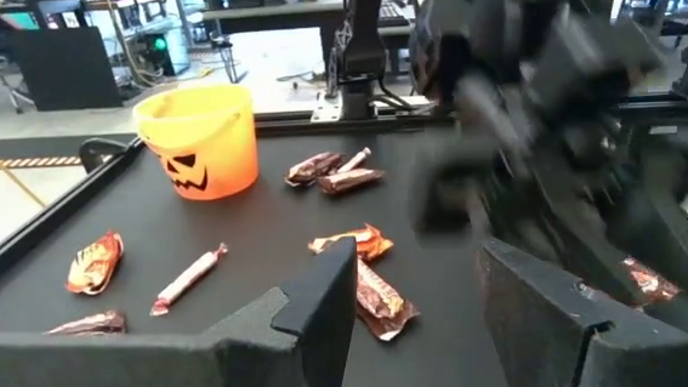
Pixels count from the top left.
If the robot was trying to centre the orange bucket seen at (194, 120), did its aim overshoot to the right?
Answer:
Yes.
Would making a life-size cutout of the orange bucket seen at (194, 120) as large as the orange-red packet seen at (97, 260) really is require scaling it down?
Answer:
Yes.
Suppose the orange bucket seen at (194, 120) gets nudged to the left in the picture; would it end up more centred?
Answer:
No.
